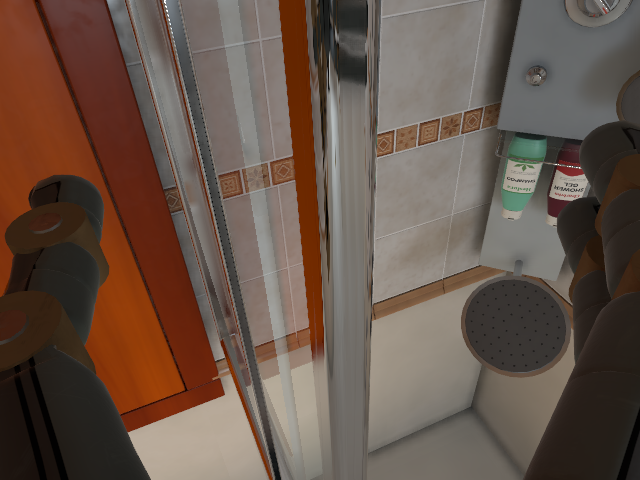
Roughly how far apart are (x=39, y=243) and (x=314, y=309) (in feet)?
0.416

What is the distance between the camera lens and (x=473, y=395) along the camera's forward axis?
175.6 centimetres

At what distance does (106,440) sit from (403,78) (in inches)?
34.37

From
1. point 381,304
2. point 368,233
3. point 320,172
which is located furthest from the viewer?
point 381,304

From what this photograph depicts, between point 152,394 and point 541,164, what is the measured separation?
917 mm

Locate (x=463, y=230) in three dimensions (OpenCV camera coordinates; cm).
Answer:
(34.1, -2.3, 117.9)

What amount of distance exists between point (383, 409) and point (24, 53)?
133.2cm

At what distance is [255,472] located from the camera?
1.459 m

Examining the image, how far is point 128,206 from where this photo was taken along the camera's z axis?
0.781 meters

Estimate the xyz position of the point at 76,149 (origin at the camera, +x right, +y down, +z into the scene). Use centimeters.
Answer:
(-34.3, -12.7, 69.8)

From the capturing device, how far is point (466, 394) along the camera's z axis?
1.727m

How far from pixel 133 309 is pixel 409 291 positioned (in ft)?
2.138

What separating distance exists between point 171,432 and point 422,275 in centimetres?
71.4

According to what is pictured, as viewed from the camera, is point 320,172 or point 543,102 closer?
point 320,172

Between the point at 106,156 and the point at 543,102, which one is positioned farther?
the point at 543,102

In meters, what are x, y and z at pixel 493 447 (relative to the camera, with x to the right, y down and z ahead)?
(0.588, 0.704, 1.681)

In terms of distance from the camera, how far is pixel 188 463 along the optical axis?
129.4 cm

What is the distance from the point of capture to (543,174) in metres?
1.010

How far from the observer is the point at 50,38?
0.618 metres

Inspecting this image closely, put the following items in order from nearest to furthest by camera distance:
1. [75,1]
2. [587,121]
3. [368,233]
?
[368,233] < [75,1] < [587,121]

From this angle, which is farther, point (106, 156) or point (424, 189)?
point (424, 189)

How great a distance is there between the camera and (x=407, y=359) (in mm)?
1430

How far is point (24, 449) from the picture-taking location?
0.200ft
